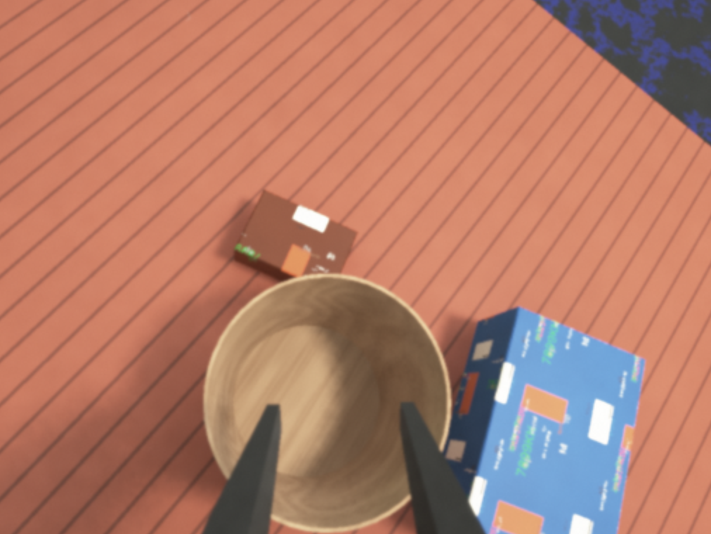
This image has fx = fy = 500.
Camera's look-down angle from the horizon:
70 deg
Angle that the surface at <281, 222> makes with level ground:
0 deg
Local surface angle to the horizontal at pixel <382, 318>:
83 deg
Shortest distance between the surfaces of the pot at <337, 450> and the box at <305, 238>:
0.01 m
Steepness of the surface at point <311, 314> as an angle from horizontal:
81 deg
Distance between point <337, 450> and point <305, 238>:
0.12 m
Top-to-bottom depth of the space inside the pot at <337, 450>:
0.08 m
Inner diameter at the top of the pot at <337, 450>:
0.10 m
